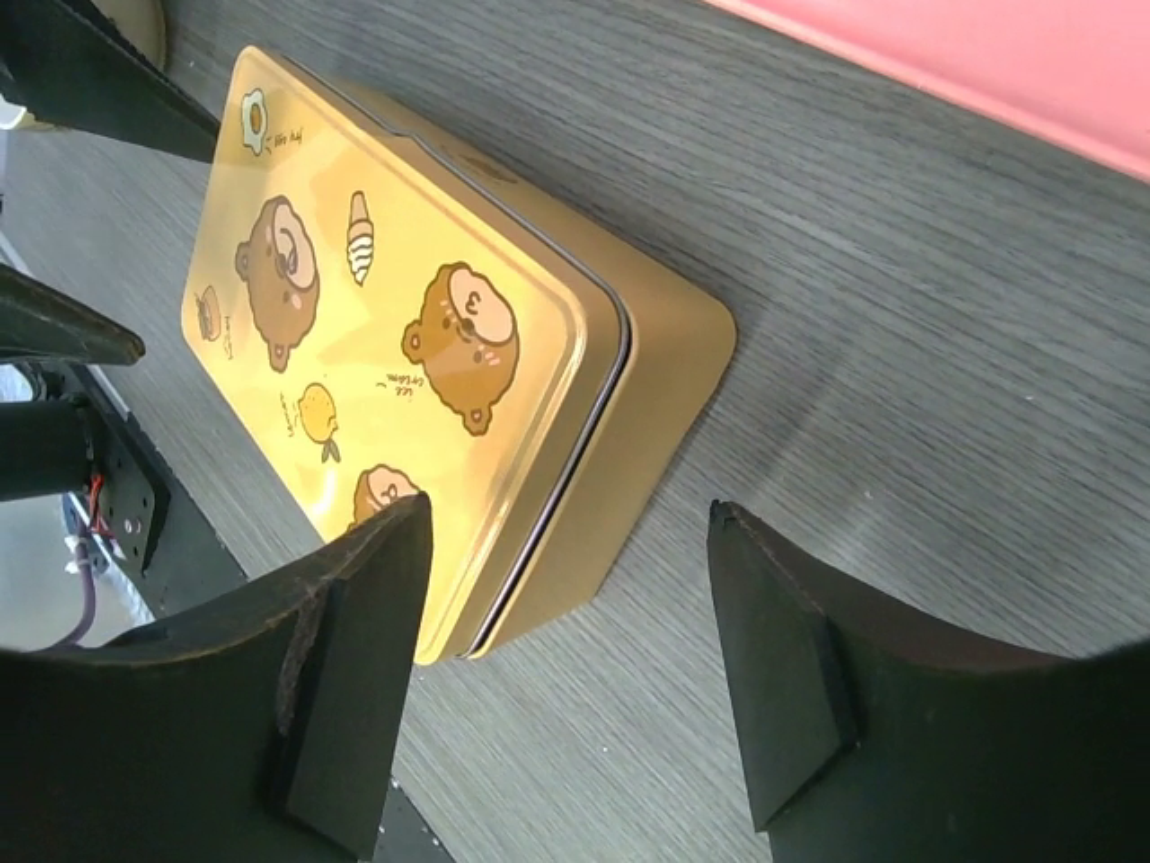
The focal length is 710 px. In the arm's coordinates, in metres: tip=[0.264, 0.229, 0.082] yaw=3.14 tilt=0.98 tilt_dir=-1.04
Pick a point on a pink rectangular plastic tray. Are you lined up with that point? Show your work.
Pink rectangular plastic tray: at (1055, 67)
Spot straight below the gripper: (709, 480)
Offset right in the picture ~ 0.080 m
Offset up in the picture ~ 0.093 m
Picture right, in the arm's axes = (cos(yaw), sin(yaw)) = (cos(3.14), sin(3.14)) = (-1.000, 0.002)
Picture up, in the arm's axes = (-sin(yaw), cos(yaw)) = (-0.002, -1.000)
Move = offset right * picture right + offset up * picture up = 0.080 * (-1.000, 0.002) + 0.093 * (-0.002, -1.000) = (-0.080, -0.093) m
New position = tip + move = (0.264, 0.229) + (-0.080, -0.093) = (0.184, 0.136) m
Length of the move = sqrt((-0.080)**2 + (-0.093)**2) = 0.123 m
Lined up (within 0.02 m)? 0.123 >= 0.02, so no
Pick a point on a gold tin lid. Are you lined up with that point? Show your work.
Gold tin lid: at (401, 340)
Spot straight below the gripper: (709, 480)
Offset right in the picture ~ -0.058 m
Offset up in the picture ~ 0.038 m
Picture right, in the arm's axes = (cos(yaw), sin(yaw)) = (cos(3.14), sin(3.14)) = (-1.000, 0.002)
Picture up, in the arm's axes = (-sin(yaw), cos(yaw)) = (-0.002, -1.000)
Move = offset right * picture right + offset up * picture up = -0.058 * (-1.000, 0.002) + 0.038 * (-0.002, -1.000) = (0.058, -0.038) m
New position = tip + move = (0.264, 0.229) + (0.058, -0.038) = (0.322, 0.191) m
Length of the move = sqrt(0.058**2 + (-0.038)**2) = 0.069 m
Lined up (within 0.02 m)? 0.069 >= 0.02, so no
